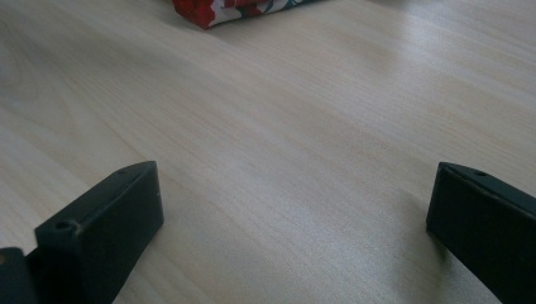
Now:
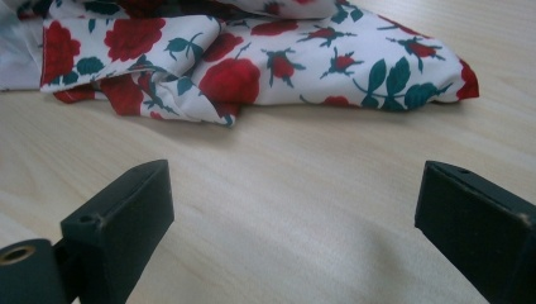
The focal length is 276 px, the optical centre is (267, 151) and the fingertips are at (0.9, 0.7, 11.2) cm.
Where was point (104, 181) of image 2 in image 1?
[148, 128]
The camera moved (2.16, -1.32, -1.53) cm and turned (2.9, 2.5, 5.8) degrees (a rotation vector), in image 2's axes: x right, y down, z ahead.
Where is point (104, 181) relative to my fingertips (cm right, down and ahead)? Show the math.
Match in image 1: (148, 128)
Lens distortion: small
Without the rotation = (148, 128) rotated by (-2.9, -2.5, -5.8) degrees = (133, 155)
Shift in x = 133 - 104 = 29 px
Pixels from centre = 133 - 267 = -134 px
Depth = (focal length · move right - pixels from centre · move ahead) / shift = (276 · 2.16 - (-134) · (-1.53)) / 29 = (596.16 - 205.02) / 29 = 391.14 / 29 = 13.5 cm
Right of the camera = (x - centre x) · depth / focal length = (104 - 267) · 13.5 / 276 = -8.0 cm
Down from the camera = (y - centre y) · depth / focal length = (181 - 151) · 13.5 / 276 = 1.5 cm
Offset = (right, down, depth) - fingertips = (-8.0, 1.5, 13.5) - (0.9, 0.7, 11.2) = (-8.9, 0.8, 2.3) cm
Between the fingers? no
